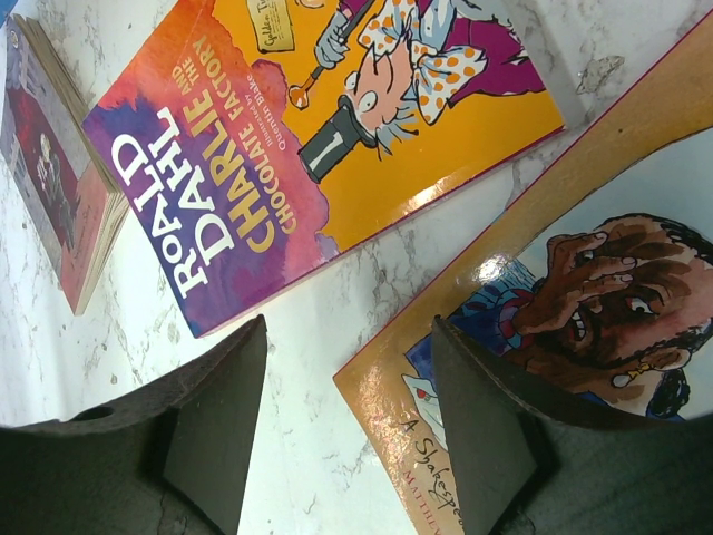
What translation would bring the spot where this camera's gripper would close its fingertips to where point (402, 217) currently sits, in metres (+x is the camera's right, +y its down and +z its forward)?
(0.018, -0.038, 0.001)

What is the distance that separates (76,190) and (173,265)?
0.13m

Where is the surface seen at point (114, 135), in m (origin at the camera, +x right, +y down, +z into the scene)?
(-0.123, -0.068, 0.220)

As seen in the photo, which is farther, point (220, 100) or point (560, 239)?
point (220, 100)

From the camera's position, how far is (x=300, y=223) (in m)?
0.17

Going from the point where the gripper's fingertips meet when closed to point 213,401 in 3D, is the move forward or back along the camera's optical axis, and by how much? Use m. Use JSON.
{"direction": "back", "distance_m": 0.056}

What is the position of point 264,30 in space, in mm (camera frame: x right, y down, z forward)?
(-35, -92, 166)

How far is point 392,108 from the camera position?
14.5cm

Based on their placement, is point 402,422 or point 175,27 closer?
point 402,422

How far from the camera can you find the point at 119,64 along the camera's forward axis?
273mm

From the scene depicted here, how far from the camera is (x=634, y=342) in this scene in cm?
11.8

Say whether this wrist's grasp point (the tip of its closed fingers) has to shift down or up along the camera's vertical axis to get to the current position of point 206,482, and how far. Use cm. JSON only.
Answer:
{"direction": "down", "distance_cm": 2.3}

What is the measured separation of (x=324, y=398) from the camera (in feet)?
0.64

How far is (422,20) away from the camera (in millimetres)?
135

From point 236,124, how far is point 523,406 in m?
0.16

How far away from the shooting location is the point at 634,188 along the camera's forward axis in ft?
0.38

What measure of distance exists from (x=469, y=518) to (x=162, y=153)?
19.8cm

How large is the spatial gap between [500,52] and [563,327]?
82 millimetres

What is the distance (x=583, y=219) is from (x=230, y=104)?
0.468 feet

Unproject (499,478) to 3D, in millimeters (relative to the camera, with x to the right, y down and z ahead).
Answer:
(27, 39, 81)

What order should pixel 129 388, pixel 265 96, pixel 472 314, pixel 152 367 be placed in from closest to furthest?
1. pixel 472 314
2. pixel 265 96
3. pixel 152 367
4. pixel 129 388

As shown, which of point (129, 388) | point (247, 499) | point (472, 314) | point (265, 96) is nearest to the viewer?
point (472, 314)

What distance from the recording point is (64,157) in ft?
1.00

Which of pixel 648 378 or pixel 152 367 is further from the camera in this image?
pixel 152 367

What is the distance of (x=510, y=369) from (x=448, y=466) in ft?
0.24

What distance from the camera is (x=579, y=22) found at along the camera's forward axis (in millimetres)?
124

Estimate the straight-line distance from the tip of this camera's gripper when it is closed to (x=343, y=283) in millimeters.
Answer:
37
